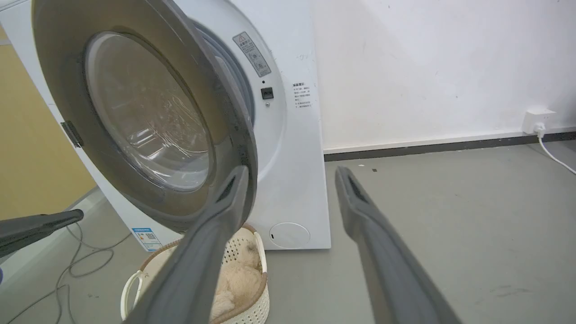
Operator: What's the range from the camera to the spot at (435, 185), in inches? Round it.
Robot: roughly 32 inches
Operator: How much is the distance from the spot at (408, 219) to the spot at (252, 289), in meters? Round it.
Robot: roughly 0.53 meters
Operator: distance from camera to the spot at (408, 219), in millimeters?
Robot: roughly 700 millimeters
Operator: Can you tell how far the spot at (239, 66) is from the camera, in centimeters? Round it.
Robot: roughly 41 centimeters
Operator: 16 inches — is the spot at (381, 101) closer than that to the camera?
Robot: no
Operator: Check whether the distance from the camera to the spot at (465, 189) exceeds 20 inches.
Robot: yes
